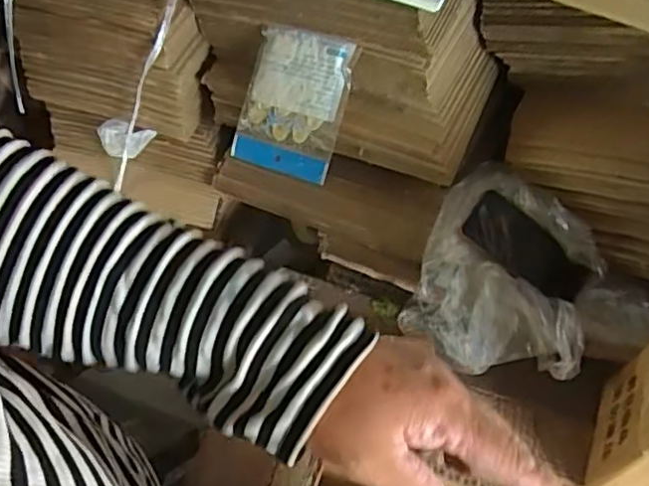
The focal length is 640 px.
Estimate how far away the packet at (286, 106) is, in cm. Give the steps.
Endpoints: (313, 32), (276, 173)
Actual span ≈ 19.3 cm
Span in the image = √((313 − 276)² + (173 − 32)²) = 146 px
Depth = focal length × actual span / span in the image = 640 × 19.3 / 146 = 84.6 cm
